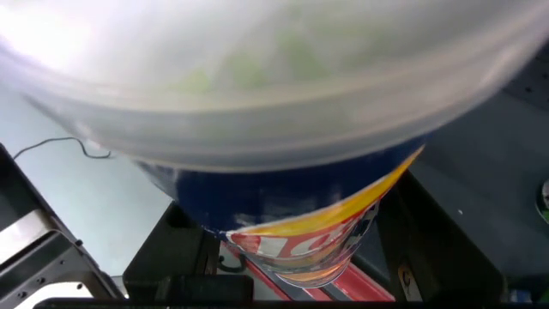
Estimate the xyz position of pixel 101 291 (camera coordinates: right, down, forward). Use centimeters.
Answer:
(-27.3, 21.7, 44.8)

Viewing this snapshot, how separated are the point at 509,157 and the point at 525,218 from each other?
0.07m

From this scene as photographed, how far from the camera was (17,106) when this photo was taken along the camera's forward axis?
1588mm

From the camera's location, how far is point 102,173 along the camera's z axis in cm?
137.1

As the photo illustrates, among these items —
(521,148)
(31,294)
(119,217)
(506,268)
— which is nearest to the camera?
(506,268)

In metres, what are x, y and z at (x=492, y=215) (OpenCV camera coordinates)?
(0.221, 0.059, 0.280)

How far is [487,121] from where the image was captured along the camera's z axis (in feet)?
1.10

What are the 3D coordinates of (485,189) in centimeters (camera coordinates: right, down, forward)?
(22.4, 3.5, 29.4)

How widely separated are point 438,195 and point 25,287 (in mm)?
591

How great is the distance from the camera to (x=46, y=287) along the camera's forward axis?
0.42 meters

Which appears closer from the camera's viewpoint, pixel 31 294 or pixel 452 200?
pixel 452 200

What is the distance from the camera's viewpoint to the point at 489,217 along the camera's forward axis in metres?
0.28

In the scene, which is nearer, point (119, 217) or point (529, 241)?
point (529, 241)

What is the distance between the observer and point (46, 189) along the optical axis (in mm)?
1372

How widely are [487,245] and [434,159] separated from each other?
0.316 ft

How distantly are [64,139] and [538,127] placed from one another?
181.9 cm

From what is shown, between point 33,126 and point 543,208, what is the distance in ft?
6.61

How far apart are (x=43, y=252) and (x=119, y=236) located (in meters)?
0.88

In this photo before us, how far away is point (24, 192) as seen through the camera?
0.48 metres

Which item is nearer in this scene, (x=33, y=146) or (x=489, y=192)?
(x=489, y=192)

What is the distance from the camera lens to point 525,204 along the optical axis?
0.28 m

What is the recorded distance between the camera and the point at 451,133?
328 mm

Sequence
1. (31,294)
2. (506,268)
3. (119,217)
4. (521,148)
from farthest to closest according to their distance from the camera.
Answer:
(119,217) → (31,294) → (521,148) → (506,268)
